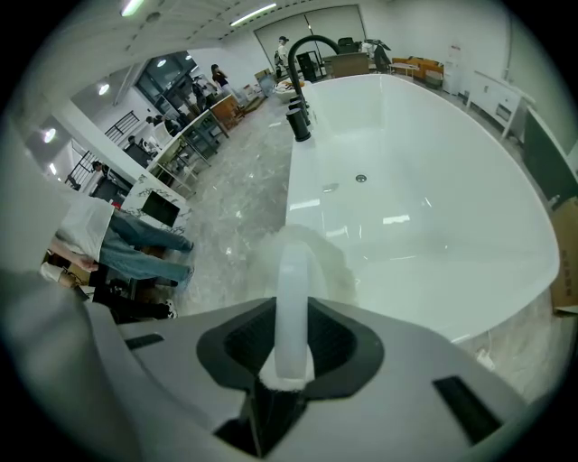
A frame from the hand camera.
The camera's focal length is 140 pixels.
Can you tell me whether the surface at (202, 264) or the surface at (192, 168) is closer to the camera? The surface at (202, 264)
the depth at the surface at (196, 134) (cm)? 198 cm
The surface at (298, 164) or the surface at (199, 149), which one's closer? The surface at (298, 164)
